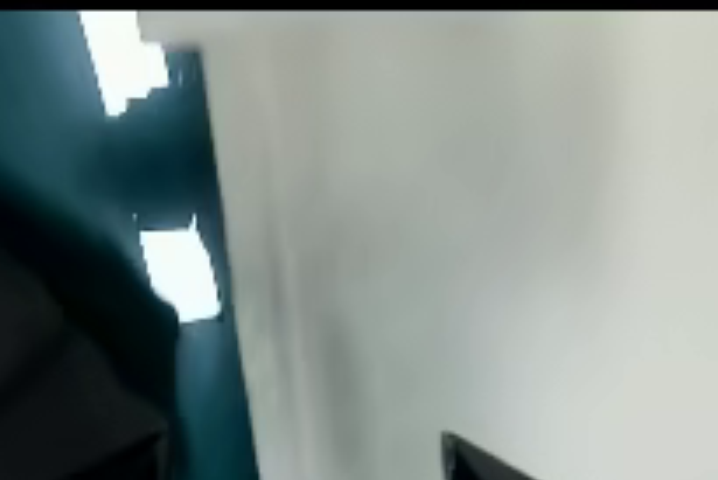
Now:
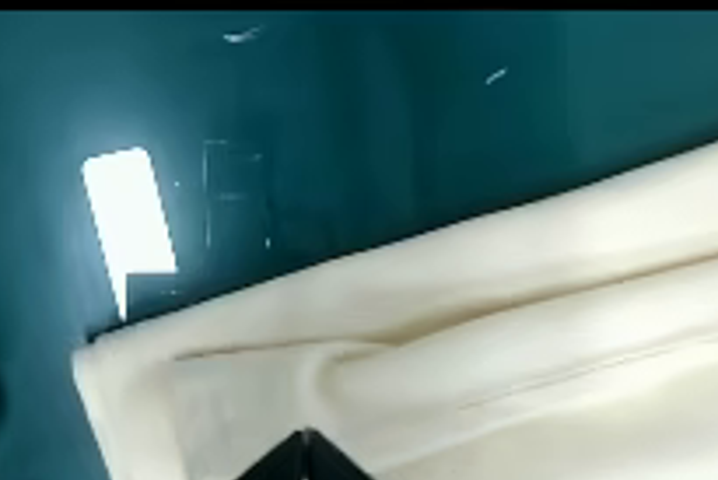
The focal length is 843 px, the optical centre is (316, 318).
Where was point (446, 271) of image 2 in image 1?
out of view
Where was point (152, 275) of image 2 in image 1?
out of view
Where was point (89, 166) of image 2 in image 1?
out of view
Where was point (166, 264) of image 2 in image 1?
out of view
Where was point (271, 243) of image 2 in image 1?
out of view
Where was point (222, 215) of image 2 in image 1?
out of view
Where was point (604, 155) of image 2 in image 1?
out of view
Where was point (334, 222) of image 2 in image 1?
out of view
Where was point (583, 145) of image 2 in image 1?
out of view
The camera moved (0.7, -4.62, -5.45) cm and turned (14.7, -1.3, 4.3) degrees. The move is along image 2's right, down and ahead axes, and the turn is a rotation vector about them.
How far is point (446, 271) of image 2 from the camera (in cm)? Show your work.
Same point in image 1: out of view, so can't triangulate
Depth ~ 27.4 cm
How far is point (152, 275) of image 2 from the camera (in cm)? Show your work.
Same point in image 1: out of view, so can't triangulate
Depth ~ 27.6 cm
